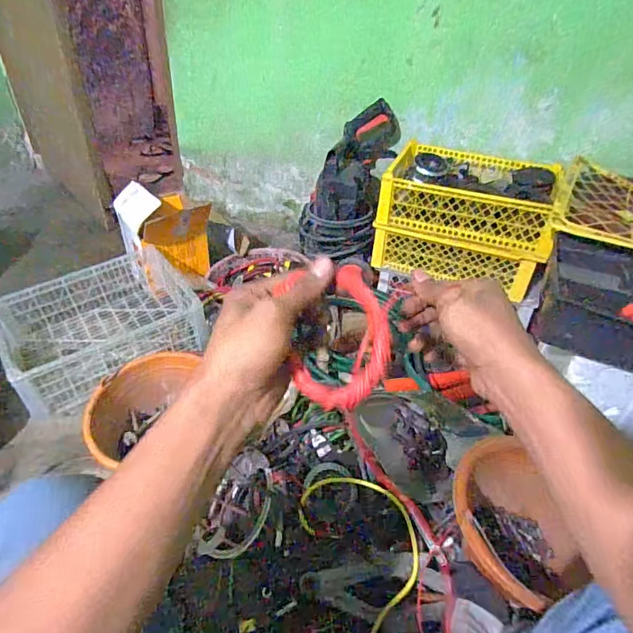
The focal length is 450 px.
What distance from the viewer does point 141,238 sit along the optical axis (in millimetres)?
1190

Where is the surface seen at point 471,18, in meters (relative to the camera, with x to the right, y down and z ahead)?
(0.388, -0.748, 1.129)

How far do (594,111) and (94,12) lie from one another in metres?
2.00

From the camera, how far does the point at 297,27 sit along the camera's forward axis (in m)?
1.29

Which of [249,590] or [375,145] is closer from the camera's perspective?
[249,590]

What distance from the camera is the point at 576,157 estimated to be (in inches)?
43.71

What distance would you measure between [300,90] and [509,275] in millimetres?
842

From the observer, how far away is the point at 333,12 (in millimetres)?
1242

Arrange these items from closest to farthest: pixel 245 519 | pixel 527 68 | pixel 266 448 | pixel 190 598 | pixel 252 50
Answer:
pixel 190 598, pixel 245 519, pixel 266 448, pixel 527 68, pixel 252 50

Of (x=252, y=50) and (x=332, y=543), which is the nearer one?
(x=332, y=543)

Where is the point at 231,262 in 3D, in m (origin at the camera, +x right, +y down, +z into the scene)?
(-0.259, -0.166, 1.368)

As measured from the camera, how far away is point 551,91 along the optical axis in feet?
3.60

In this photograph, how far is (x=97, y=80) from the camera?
6.622ft

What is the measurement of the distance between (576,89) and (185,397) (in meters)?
1.20

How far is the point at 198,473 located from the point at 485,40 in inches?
50.07

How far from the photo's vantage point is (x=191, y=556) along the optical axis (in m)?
0.74

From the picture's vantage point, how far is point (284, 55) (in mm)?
1349

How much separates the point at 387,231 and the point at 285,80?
0.62m

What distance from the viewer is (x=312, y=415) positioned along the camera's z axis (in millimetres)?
953

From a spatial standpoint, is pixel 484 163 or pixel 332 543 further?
pixel 484 163

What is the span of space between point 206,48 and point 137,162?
3.169 ft

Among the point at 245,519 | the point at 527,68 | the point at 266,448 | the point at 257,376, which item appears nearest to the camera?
the point at 257,376

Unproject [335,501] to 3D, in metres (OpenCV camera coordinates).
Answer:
(0.034, 0.333, 0.810)
